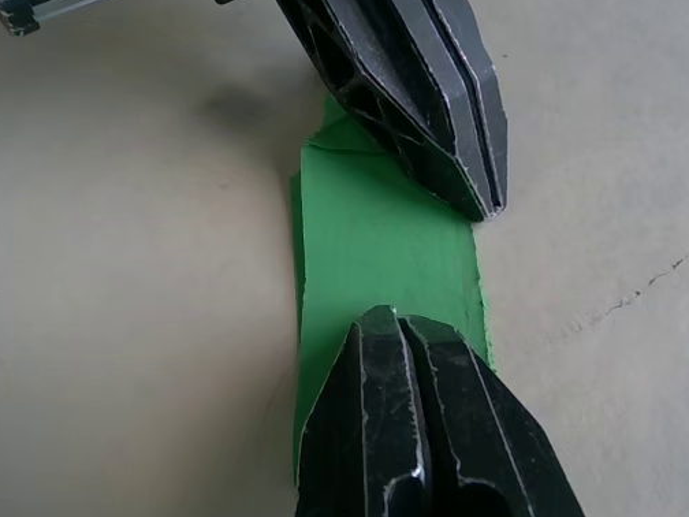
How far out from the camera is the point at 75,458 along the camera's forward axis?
103 mm

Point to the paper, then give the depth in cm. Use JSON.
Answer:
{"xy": [377, 233], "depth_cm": 11.5}

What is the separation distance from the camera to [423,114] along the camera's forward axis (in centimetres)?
10.4

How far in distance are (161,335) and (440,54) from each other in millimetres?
79

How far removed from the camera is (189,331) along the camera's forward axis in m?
0.112

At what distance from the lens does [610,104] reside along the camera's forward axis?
0.125 m

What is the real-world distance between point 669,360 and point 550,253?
30mm

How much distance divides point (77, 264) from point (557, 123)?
11.5cm

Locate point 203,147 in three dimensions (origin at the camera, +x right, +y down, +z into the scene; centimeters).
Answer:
(-3.5, -2.7, 13.4)

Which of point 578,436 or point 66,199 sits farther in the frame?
point 66,199

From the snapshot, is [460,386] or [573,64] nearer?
[460,386]

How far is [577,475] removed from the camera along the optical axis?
0.091m

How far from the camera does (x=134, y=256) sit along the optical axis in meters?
0.122

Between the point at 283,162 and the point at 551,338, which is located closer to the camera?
the point at 551,338

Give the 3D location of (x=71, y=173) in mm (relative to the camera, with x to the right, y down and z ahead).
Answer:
(-67, -21, 134)

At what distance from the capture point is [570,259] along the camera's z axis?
109mm

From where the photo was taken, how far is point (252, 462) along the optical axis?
0.099 meters

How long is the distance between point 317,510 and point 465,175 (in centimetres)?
7.1
